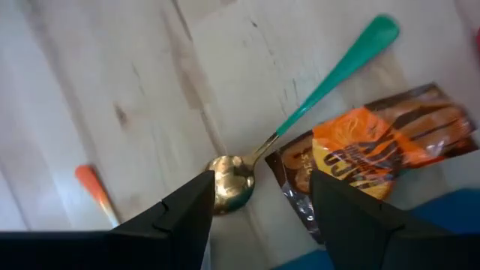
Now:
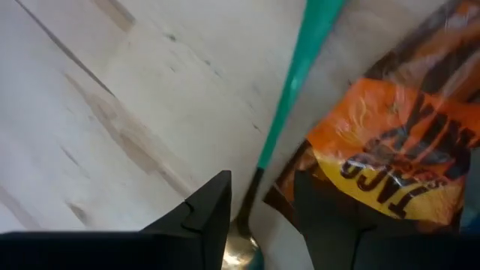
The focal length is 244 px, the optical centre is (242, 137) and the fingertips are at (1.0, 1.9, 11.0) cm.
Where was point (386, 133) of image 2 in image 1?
[362, 143]
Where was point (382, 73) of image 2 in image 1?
[375, 109]
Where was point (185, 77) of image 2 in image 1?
[251, 54]
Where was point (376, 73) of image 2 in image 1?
[371, 108]
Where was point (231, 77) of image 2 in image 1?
[282, 67]
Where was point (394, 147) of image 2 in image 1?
[363, 152]
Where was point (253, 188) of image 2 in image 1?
[265, 145]
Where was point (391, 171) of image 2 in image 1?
[354, 168]
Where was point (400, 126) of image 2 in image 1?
[372, 141]
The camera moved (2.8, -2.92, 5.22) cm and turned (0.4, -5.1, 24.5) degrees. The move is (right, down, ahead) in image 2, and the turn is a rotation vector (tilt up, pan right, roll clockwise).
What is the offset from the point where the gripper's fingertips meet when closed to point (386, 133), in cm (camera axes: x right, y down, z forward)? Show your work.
Match in image 1: (362, 143)
Lens distortion: small
With the camera's turn undone = (362, 143) rotated by (-0.4, 5.1, -24.5) degrees = (381, 88)
Disparity in y = 88 - 133 = -45 px
Pixels from centre = 88 - 137 = -49 px
Depth = (focal length * move down - pixels from centre * move ahead) / disparity = (244 * (-2.92) - (-49) * 5.22) / (-45) = (-712.48 - (-255.78)) / (-45) = -456.7 / (-45) = 10.1 cm
Right of the camera = (x - centre x) * depth / focal length = (386 - 242) * 10.1 / 244 = 6.0 cm
Down from the camera = (y - centre y) * depth / focal length = (133 - 137) * 10.1 / 244 = -0.2 cm
Offset = (right, down, depth) - fingertips = (6.0, -0.2, 10.1) - (1.0, 1.9, 11.0) = (5.0, -2.1, -0.9) cm
Would the fingertips close on that exact spot? no
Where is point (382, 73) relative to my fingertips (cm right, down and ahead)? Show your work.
Match in image 1: (375, 109)
Lens distortion: small
With the camera's turn undone = (375, 109) rotated by (-0.4, 5.1, -24.5) degrees = (379, 49)
Disparity in y = 49 - 73 = -24 px
Pixels from centre = 49 - 137 = -88 px
Depth = (focal length * move down - pixels from centre * move ahead) / disparity = (244 * (-2.92) - (-88) * 5.22) / (-24) = (-712.48 - (-459.36)) / (-24) = -253.12 / (-24) = 10.5 cm
Right of the camera = (x - centre x) * depth / focal length = (382 - 242) * 10.5 / 244 = 6.0 cm
Down from the camera = (y - centre y) * depth / focal length = (73 - 137) * 10.5 / 244 = -2.8 cm
Offset = (right, down, depth) - fingertips = (6.0, -2.8, 10.5) - (1.0, 1.9, 11.0) = (5.0, -4.7, -0.5) cm
Would the fingertips close on that exact spot? no
